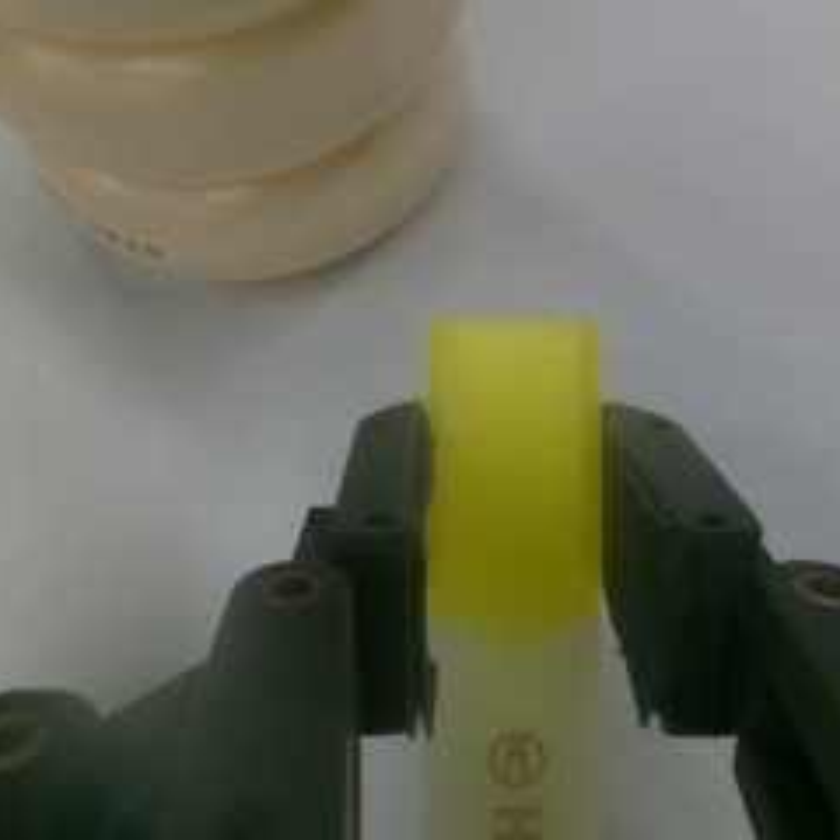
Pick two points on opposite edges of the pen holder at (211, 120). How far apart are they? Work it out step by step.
Real size ≈ 8.7 cm
Edge pixels: (26, 140), (456, 140)
Size in pixels = 456 - 26 = 430 px
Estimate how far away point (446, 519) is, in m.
0.093
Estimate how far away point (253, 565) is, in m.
0.152
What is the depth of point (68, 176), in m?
0.152
